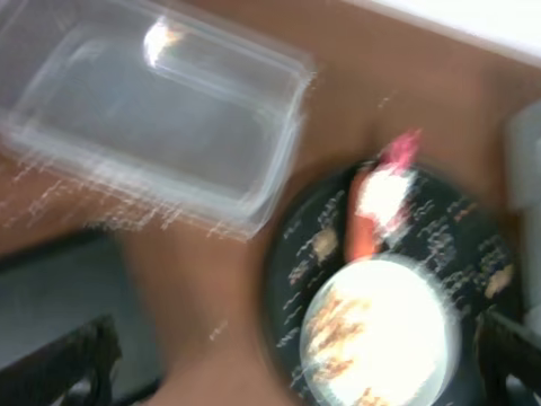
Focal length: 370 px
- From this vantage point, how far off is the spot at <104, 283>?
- The depth is 0.416 metres.
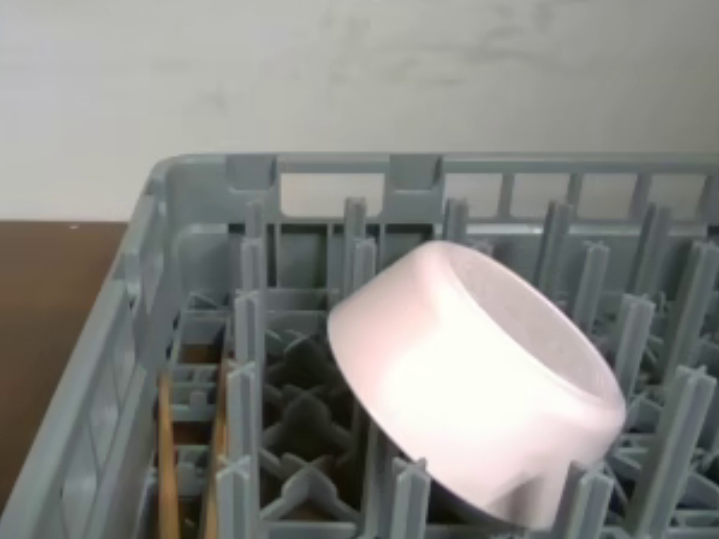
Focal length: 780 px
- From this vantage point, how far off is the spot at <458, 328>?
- The depth is 0.276 metres.
